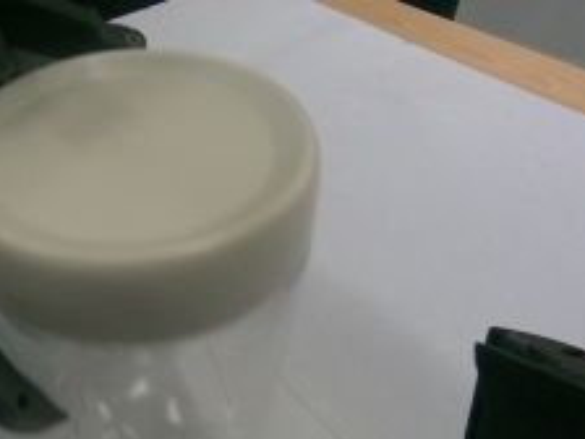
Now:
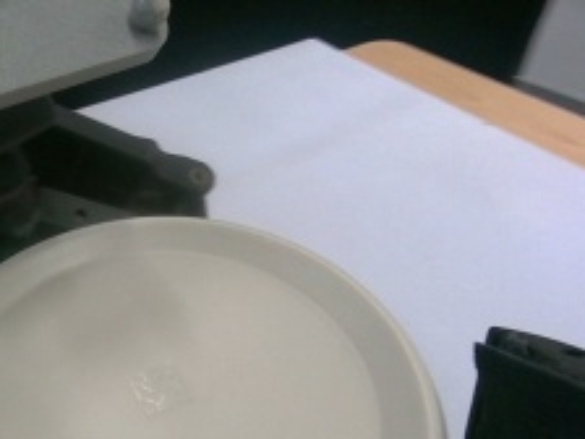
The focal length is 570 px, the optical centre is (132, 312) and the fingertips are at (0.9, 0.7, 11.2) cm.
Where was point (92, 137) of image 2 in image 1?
[44, 5]
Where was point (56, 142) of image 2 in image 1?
[17, 9]
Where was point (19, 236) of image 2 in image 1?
[0, 80]
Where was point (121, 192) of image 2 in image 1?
[72, 52]
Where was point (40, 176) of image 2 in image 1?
[8, 38]
